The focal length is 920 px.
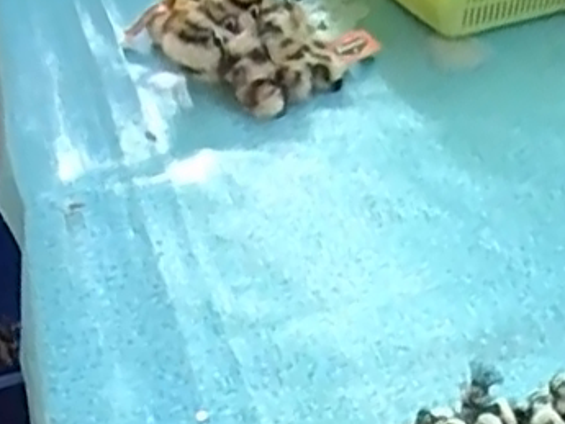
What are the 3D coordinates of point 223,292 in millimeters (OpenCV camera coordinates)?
(-30, 41, 475)

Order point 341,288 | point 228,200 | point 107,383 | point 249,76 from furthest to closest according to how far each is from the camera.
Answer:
point 249,76, point 228,200, point 341,288, point 107,383

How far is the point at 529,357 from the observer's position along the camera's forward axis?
1.388ft

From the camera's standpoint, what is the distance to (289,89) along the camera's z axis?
0.600 m

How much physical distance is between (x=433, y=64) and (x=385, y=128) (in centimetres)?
8.6

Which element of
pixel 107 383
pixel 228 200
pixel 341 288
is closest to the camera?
pixel 107 383

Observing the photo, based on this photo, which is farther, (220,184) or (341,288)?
(220,184)

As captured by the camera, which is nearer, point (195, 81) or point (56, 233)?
point (56, 233)

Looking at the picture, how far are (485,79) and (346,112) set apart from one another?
101mm

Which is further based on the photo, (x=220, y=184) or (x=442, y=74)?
(x=442, y=74)

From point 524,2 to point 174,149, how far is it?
27.2 centimetres

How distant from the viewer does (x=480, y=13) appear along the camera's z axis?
64.4 centimetres

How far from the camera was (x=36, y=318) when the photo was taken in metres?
0.463

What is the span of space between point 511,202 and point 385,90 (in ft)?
0.448

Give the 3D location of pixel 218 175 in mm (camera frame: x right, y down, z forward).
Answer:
(-39, -22, 562)

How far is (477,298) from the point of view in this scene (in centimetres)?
45.5

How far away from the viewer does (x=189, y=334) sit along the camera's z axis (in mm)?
452

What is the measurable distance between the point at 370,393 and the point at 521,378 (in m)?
0.067

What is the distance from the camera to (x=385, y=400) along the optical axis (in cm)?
41.0

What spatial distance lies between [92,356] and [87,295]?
41mm

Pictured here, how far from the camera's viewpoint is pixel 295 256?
0.495 metres

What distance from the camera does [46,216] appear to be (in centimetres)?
51.8

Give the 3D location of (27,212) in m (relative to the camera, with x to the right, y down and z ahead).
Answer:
(-0.146, 0.000, 0.526)
